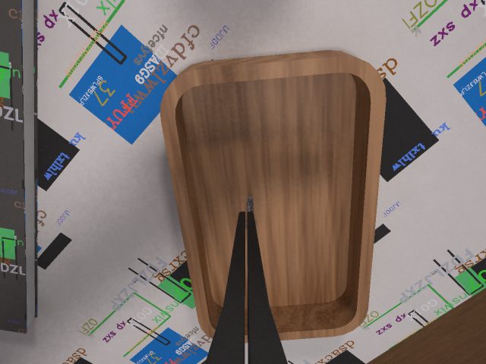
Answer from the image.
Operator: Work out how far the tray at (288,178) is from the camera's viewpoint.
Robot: 22.8 centimetres
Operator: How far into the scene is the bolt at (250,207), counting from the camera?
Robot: 23.0 centimetres
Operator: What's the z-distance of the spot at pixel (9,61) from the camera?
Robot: 18.3 centimetres
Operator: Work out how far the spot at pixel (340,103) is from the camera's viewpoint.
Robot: 20.8 centimetres
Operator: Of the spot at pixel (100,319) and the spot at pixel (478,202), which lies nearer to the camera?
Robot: the spot at pixel (478,202)
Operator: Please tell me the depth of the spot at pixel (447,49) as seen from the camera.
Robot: 19.9 centimetres
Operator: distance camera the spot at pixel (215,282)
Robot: 26.3 centimetres
